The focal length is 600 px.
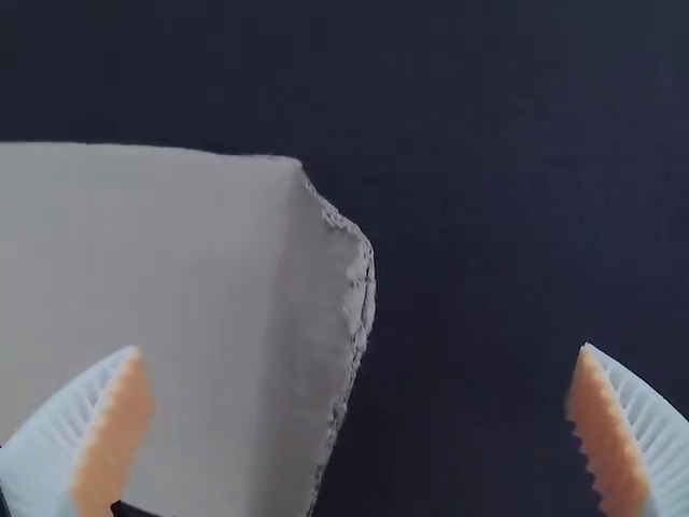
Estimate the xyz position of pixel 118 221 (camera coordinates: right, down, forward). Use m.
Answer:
(-0.084, -0.018, 0.198)

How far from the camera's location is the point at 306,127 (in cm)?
33.3

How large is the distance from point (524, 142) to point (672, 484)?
253mm

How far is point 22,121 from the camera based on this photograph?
0.38m

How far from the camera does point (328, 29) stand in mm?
355

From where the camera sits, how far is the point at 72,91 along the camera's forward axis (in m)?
0.38

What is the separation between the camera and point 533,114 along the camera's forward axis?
31.4 centimetres

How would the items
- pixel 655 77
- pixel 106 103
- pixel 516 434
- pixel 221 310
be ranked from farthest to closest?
1. pixel 106 103
2. pixel 655 77
3. pixel 516 434
4. pixel 221 310

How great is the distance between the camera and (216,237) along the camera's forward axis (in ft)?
0.62

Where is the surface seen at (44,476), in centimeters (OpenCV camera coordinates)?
(-5.6, 3.7, 8.7)

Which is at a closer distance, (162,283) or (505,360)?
(162,283)

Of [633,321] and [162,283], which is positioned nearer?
[162,283]

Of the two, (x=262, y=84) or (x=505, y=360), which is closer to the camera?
(x=505, y=360)

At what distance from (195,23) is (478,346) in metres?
0.29

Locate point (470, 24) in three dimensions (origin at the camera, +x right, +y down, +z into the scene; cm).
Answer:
(7.5, -15.8, 34.1)

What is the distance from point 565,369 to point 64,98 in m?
0.38

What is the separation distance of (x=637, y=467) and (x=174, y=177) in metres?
0.17

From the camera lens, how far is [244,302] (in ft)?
0.60

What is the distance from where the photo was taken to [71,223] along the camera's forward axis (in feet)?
0.66

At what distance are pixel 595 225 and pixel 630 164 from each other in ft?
0.15

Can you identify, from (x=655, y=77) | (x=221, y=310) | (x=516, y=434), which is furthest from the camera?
(x=655, y=77)

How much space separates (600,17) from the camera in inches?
13.04

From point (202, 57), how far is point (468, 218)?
0.21 metres
